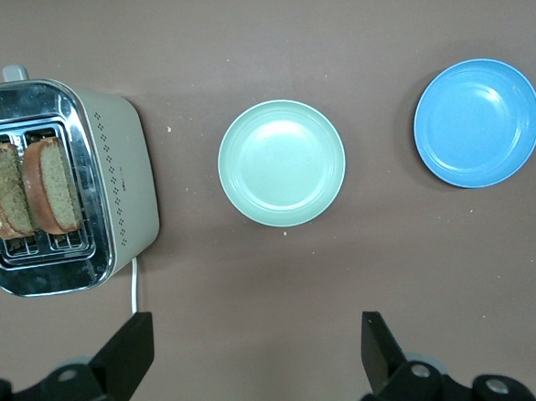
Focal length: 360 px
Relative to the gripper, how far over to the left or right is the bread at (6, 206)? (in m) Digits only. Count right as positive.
-0.28
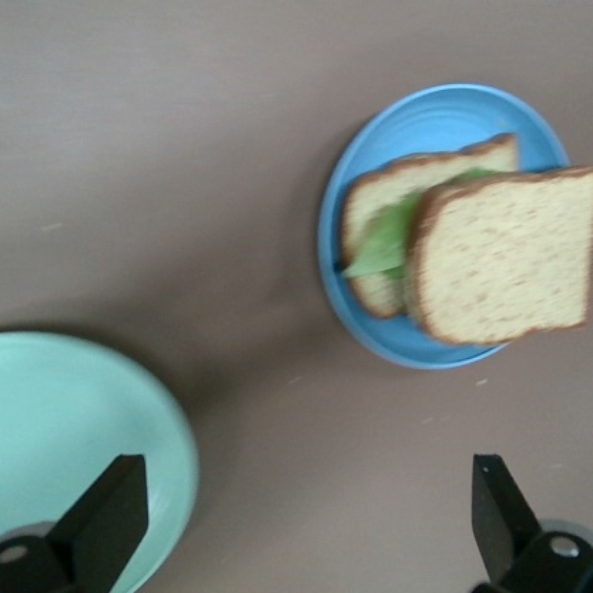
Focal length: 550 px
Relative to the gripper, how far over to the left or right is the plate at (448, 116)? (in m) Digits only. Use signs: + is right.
0.08
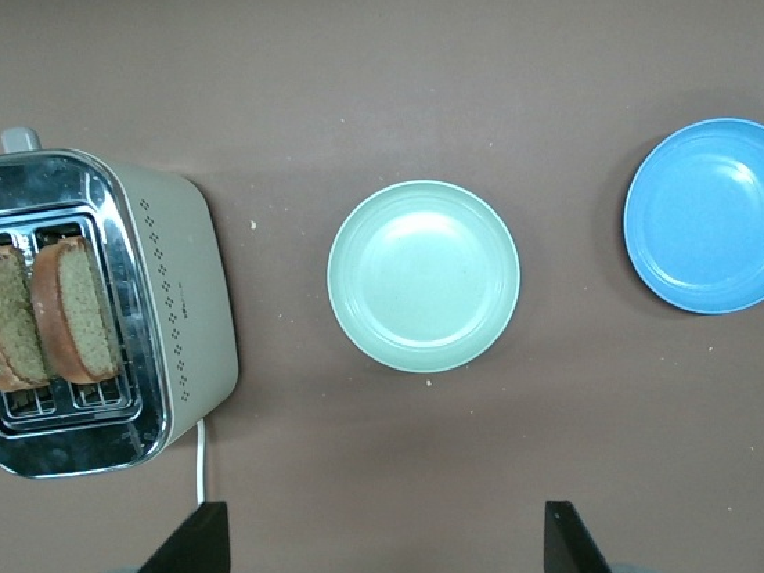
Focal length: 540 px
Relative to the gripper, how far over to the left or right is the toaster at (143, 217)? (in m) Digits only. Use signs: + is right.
-0.21
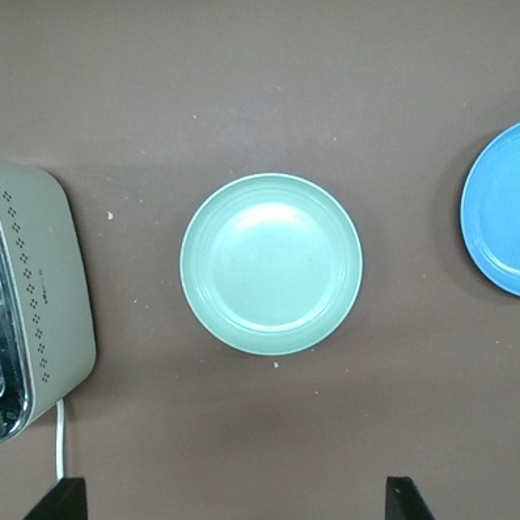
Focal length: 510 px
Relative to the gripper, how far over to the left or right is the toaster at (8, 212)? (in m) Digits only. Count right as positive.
-0.21
